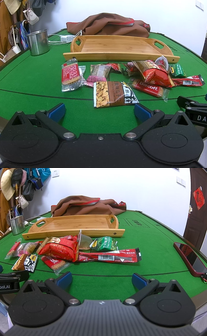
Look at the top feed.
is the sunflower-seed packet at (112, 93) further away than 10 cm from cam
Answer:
yes
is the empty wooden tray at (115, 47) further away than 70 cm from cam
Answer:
no
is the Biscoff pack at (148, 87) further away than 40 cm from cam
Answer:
no
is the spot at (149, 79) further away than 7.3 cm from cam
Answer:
yes
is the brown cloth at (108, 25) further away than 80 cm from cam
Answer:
no
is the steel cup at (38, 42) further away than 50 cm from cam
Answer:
no
